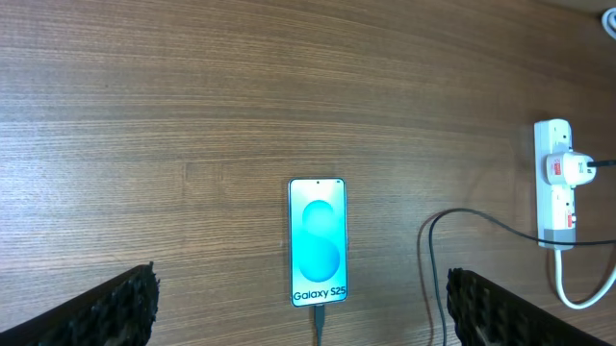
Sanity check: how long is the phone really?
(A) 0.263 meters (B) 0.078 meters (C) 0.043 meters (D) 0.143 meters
(D)
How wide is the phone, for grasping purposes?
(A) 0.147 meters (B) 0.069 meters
(B)
